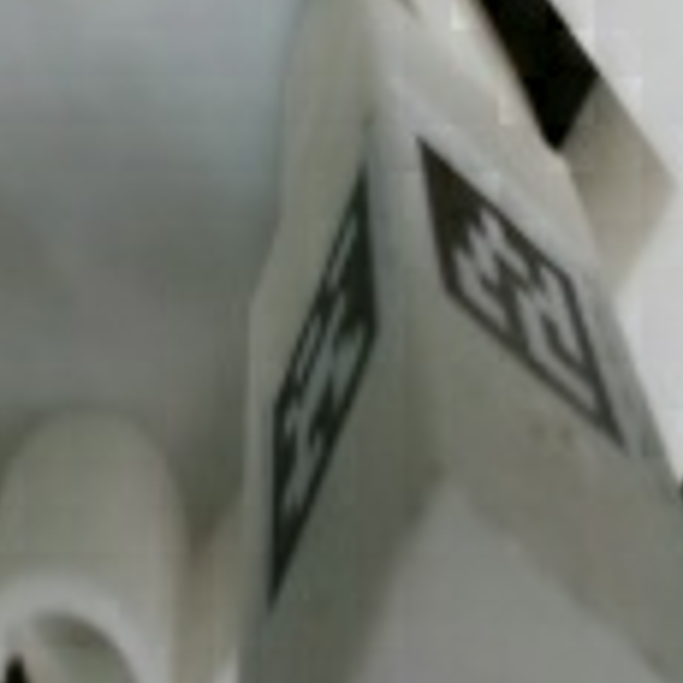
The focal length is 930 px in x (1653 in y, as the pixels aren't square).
How much farther the point at 74,157 is than the point at 561,234 from the camera: 2 inches.
Relative to the camera, the point at 169,68 sits at a depth of 6 inches.
The point at 74,157 and the point at 614,293 are 3 inches apart.
